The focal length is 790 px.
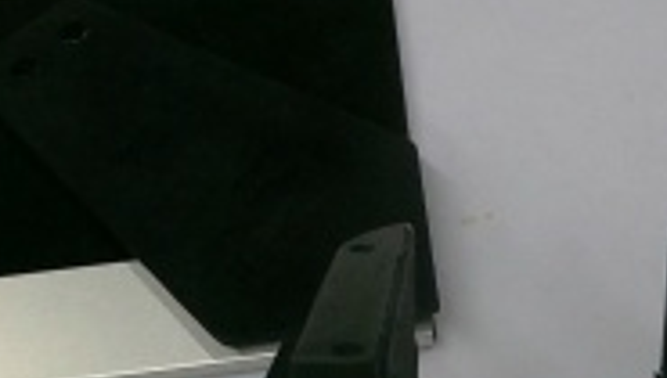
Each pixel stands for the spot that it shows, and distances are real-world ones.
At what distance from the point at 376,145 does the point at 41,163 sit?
0.09 meters

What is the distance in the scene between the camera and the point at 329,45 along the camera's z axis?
0.23 metres

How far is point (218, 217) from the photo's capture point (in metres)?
0.20

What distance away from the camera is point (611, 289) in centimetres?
17.7

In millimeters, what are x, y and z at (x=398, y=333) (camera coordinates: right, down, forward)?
(7, 15, 81)

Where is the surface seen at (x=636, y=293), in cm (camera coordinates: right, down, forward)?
(7.1, 2.5, 17.6)

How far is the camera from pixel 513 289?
181 millimetres

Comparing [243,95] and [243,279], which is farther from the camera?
[243,95]

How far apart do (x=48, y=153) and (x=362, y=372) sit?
0.539ft

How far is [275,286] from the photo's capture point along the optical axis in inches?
7.28

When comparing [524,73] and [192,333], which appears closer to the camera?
[192,333]

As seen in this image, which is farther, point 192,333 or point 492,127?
point 492,127

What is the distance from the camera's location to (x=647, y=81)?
0.21m

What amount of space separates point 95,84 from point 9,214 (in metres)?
0.04

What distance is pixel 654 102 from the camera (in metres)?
0.21

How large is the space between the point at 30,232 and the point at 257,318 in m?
0.06

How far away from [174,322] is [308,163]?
0.05 meters

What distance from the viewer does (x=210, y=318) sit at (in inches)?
7.22

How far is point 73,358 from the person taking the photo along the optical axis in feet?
0.61

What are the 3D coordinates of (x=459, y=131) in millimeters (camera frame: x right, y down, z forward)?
(34, -16, 210)
